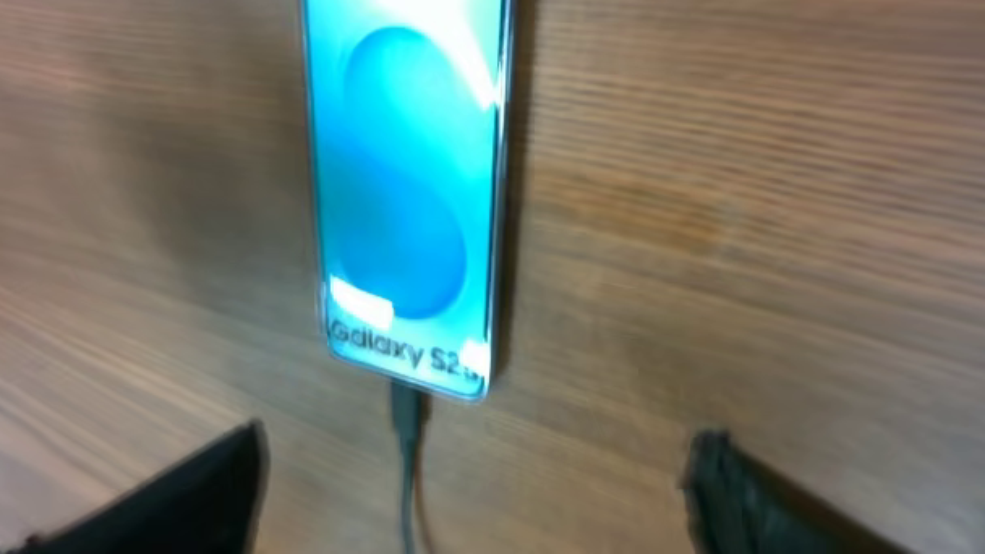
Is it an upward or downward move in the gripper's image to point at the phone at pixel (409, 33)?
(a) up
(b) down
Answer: a
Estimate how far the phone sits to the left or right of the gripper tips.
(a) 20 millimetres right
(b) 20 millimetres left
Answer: b
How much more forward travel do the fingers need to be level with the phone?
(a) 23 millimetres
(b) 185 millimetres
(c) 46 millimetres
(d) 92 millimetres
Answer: d
